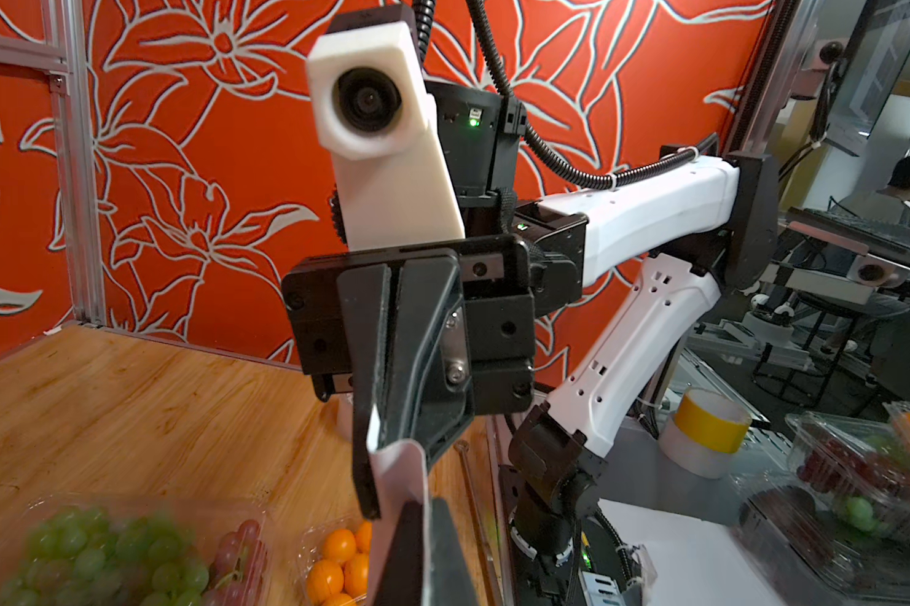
The remaining forward travel before the fingers are even with the grape box at (128, 573) is 0.116 m.
To point right at the grape box at (128, 573), I need to shift 0.210 m to the left and 0.221 m down.
